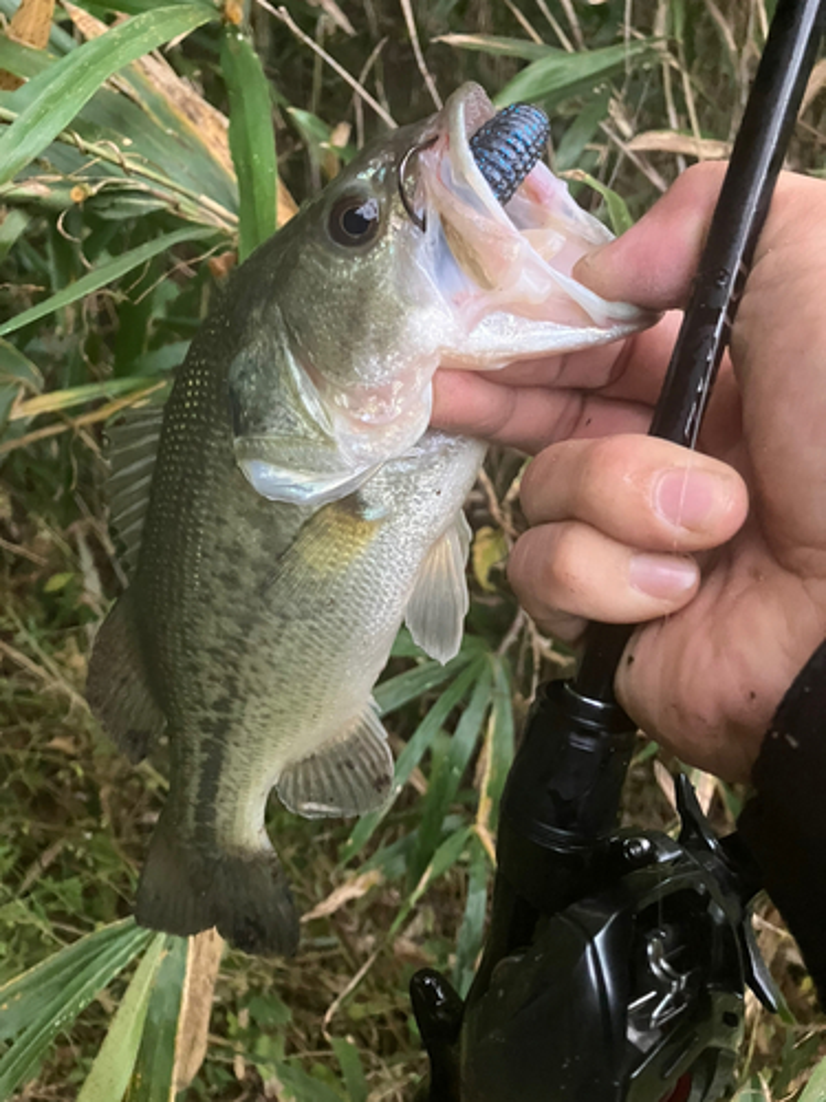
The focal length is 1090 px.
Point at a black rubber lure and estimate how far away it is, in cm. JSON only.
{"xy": [509, 146], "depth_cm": 21.7}
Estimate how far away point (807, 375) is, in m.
0.21
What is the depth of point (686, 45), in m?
0.36
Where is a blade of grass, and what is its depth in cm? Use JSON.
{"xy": [250, 139], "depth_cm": 29.7}
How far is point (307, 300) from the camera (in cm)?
24.4
